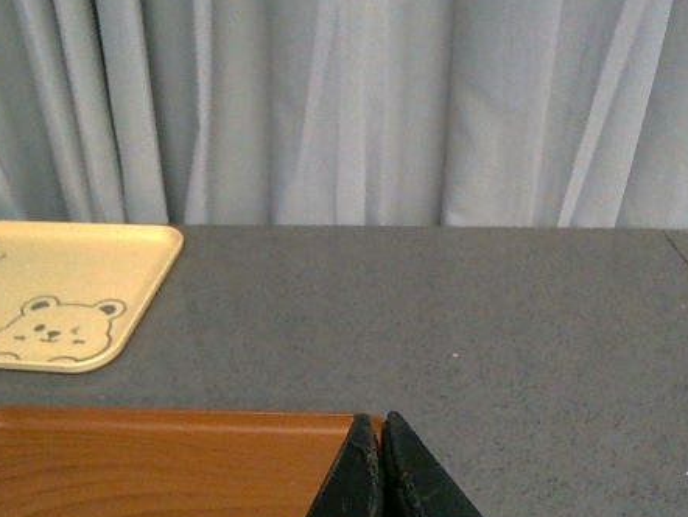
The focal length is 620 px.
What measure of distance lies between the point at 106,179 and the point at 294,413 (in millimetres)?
377

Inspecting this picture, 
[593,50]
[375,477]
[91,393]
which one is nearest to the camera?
[375,477]

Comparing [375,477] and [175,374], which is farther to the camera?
[175,374]

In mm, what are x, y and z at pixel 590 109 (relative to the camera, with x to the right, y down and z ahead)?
(227, -137, 582)

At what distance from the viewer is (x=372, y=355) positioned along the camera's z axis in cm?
48.7

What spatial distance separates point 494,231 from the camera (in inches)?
26.08

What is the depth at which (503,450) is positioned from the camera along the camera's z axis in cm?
40.3

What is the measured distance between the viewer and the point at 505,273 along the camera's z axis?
59.2 centimetres

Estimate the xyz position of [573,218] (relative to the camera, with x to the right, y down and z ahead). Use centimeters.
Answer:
(24.1, -4.1, 65.9)

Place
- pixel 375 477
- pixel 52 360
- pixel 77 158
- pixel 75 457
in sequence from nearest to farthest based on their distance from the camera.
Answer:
1. pixel 375 477
2. pixel 75 457
3. pixel 52 360
4. pixel 77 158

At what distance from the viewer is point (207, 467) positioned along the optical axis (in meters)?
0.388

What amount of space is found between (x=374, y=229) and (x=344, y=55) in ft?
0.609

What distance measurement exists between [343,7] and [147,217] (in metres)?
0.309

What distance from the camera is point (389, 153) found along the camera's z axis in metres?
0.643

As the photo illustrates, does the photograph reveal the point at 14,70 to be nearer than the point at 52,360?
No

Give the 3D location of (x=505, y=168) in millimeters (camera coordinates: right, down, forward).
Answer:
(159, -88, 621)

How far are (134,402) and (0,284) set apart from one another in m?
0.235

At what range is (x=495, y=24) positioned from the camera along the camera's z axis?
544 millimetres

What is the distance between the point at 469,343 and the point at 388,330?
0.218 feet

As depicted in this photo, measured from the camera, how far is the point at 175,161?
65.8 centimetres

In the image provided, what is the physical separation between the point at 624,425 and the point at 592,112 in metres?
0.298

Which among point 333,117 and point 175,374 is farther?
point 333,117

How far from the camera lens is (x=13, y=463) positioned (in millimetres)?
390
